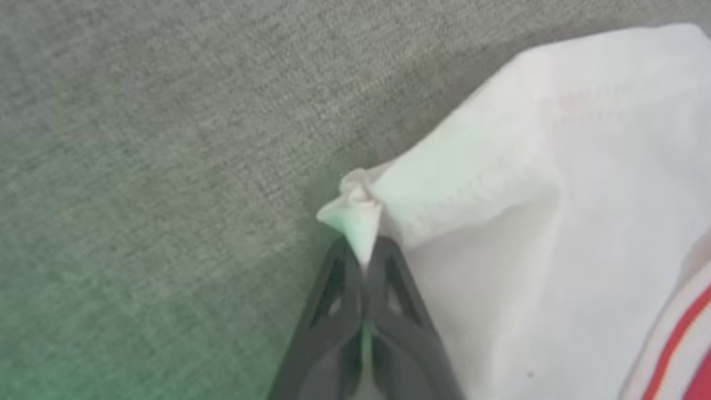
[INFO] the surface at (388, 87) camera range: 3.9 in.
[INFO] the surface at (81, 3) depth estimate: 3.2 in.
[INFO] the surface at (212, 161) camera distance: 3.5 in.
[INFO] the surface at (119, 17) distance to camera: 3.3 in.
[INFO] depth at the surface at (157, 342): 3.4 in.
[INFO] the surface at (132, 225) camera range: 3.3 in.
